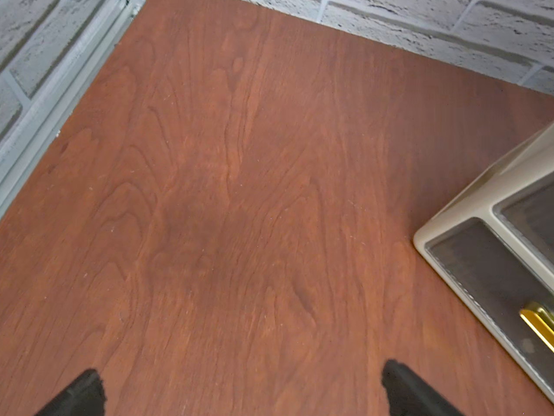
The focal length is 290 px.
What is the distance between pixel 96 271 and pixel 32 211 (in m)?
0.085

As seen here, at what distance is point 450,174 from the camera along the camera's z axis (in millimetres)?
357

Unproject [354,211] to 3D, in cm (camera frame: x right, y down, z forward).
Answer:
(7.7, 0.4, 31.1)

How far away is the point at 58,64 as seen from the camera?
0.318 metres

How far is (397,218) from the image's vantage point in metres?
0.318

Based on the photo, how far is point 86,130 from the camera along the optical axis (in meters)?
0.291

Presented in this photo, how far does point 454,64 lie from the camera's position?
471 millimetres

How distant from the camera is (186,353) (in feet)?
0.747

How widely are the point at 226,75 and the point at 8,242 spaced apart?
278 millimetres

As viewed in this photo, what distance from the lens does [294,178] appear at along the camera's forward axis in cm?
31.4

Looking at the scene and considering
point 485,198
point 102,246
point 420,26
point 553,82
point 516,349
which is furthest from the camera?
point 553,82

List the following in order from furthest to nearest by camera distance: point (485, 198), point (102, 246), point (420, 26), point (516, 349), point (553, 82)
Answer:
point (553, 82), point (420, 26), point (516, 349), point (102, 246), point (485, 198)

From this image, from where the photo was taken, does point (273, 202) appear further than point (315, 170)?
No

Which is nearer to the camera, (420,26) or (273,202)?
(273,202)

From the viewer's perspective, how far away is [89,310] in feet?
0.738

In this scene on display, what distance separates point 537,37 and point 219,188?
0.469 m

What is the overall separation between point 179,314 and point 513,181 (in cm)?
25.7

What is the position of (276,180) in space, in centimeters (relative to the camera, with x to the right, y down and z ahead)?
(-0.3, -2.7, 30.9)

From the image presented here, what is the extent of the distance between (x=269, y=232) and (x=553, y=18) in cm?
45.7

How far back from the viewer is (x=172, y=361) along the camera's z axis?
0.732 ft

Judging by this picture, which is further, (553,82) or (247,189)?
(553,82)

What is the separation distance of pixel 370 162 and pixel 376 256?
0.337ft

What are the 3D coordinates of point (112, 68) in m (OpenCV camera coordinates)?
(-0.197, -0.155, 0.329)
